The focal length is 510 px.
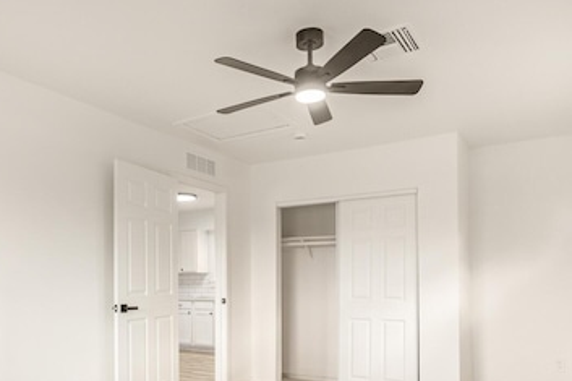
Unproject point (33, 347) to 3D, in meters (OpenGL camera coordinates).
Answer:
(-1.70, -1.05, -3.19)

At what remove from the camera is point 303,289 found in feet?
20.3

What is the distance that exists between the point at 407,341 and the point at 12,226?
143 inches

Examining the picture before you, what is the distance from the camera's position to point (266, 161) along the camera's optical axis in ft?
18.8

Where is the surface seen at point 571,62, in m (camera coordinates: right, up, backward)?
(1.76, 0.78, -3.49)

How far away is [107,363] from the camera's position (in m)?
3.73

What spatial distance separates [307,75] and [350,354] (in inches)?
132

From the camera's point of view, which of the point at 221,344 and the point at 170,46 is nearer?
the point at 170,46

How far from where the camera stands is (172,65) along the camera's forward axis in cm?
323

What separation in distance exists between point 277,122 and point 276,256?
1.76 m

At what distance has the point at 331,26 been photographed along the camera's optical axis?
2.80 meters

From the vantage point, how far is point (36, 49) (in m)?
2.95

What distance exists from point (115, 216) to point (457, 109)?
280 centimetres

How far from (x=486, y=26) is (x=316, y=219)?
12.0 feet

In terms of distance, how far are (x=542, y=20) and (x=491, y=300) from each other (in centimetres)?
311

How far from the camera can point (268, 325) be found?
18.1ft

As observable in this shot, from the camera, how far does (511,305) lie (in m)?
5.13

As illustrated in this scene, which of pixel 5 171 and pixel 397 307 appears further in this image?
pixel 397 307

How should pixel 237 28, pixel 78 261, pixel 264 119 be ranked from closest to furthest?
pixel 237 28
pixel 78 261
pixel 264 119

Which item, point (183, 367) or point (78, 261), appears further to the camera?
point (183, 367)

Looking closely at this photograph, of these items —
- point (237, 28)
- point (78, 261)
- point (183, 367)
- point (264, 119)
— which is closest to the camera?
point (237, 28)

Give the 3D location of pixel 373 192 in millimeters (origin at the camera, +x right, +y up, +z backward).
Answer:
(844, -34, -5176)

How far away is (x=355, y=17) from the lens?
2719 millimetres
